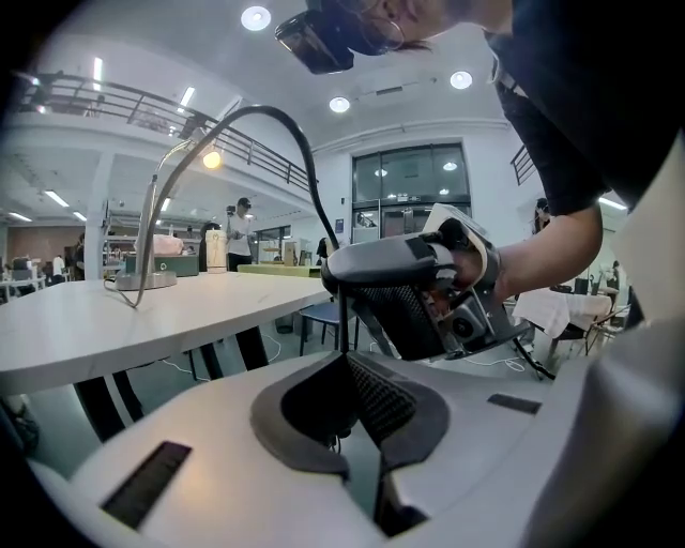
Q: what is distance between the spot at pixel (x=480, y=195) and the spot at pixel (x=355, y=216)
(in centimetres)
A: Approximately 347.8 cm.
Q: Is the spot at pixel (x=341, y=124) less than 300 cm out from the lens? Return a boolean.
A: False
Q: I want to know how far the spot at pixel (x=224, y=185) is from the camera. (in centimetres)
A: Approximately 252.3 cm.
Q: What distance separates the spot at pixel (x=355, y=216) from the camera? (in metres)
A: Approximately 4.790 m.
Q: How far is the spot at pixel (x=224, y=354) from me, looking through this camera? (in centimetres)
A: Approximately 109.4 cm.
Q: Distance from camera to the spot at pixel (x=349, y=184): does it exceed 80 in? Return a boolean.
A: True
